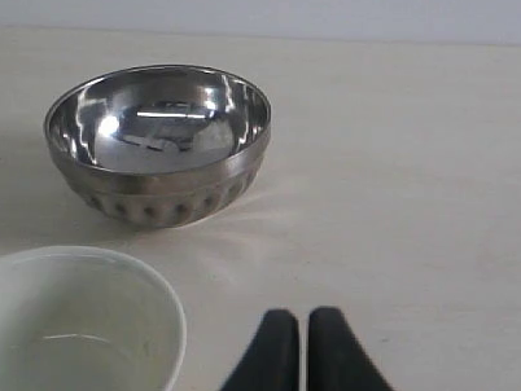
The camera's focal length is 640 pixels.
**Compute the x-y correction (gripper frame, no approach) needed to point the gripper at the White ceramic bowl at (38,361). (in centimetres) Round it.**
13 cm left, 12 cm down.

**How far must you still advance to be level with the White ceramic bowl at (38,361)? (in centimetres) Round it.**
16 cm.

